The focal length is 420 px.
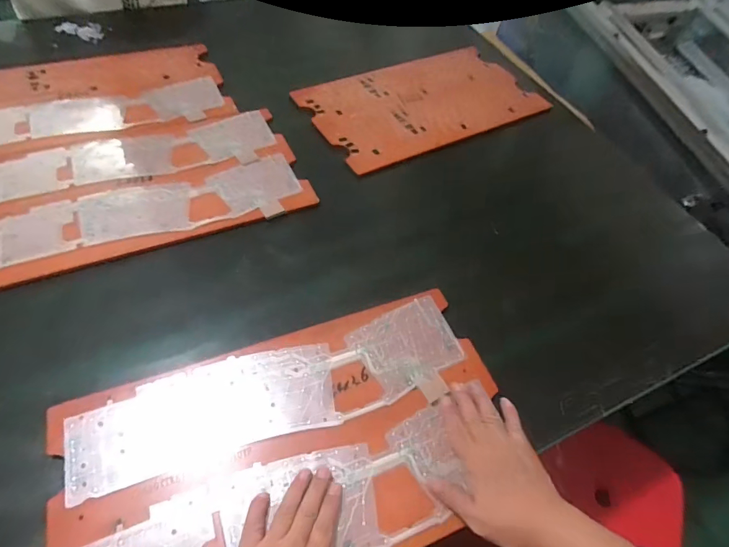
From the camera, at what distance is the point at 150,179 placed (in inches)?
25.40

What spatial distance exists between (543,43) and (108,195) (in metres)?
1.042

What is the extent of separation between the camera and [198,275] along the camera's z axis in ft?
1.771

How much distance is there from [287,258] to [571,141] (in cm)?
54.5

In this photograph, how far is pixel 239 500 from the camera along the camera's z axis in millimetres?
411

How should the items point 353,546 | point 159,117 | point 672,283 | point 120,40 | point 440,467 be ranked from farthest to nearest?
point 120,40, point 159,117, point 672,283, point 440,467, point 353,546

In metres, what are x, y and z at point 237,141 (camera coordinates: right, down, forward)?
(-0.211, -0.220, 0.709)

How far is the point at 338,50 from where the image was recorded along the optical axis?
128.6 centimetres

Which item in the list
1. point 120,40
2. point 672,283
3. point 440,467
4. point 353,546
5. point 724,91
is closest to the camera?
point 353,546

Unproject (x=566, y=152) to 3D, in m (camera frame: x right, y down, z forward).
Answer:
(0.352, -0.211, 0.738)

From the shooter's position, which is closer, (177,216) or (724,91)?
(177,216)

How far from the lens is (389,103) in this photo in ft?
2.632

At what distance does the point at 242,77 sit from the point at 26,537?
107.2 centimetres

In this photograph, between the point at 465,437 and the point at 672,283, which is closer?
the point at 465,437

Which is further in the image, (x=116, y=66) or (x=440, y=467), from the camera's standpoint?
(x=116, y=66)

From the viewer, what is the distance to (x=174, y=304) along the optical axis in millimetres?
513

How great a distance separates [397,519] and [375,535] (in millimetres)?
26

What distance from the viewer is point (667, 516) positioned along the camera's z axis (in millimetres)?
696

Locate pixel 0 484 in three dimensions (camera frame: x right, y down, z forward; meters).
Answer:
(-0.341, 0.198, 0.399)

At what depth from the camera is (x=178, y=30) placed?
99.6 cm

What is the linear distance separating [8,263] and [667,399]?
141.4 centimetres

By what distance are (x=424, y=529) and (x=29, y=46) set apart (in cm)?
116.3

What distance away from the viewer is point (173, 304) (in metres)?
0.514
